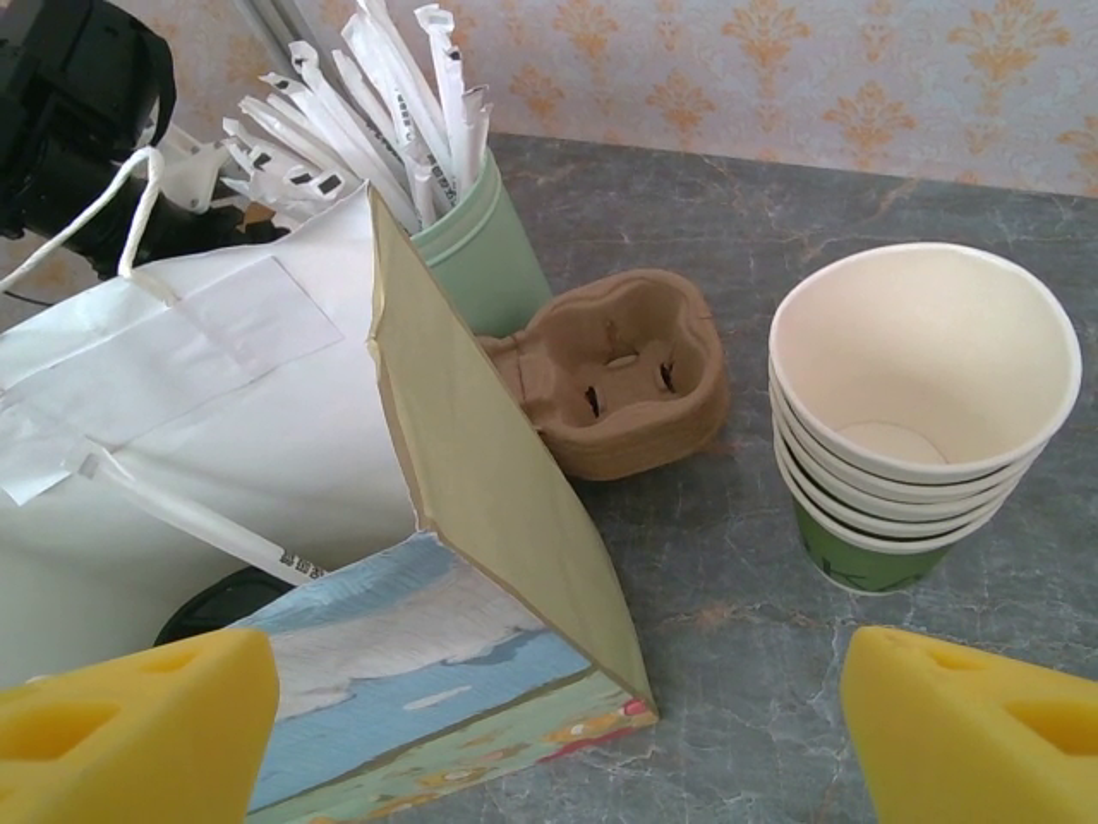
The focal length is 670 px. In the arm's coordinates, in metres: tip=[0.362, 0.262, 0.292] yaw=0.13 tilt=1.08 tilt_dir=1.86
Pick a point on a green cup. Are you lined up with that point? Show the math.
Green cup: pixel (477, 256)
Spot straight below the gripper: (730, 803)
Error right in the image ≈ -0.089 m
Error up in the image ≈ 0.258 m
Image right, in the arm's axes = (cos(yaw), sin(yaw)) = (cos(0.13), sin(0.13)) = (0.992, 0.130)
Image up, in the arm's axes = (-sin(yaw), cos(yaw)) = (-0.130, 0.992)
Move = error right × image right + error up × image up = -0.089 × (0.992, 0.130) + 0.258 × (-0.130, 0.992) = (-0.122, 0.244) m
New position = tip + move = (0.362, 0.262) + (-0.122, 0.244) = (0.240, 0.506) m
Distance to move = √((-0.122)² + 0.244²) = 0.273 m
Lined up (within 0.02 m)? 0.273 ≥ 0.02, so no
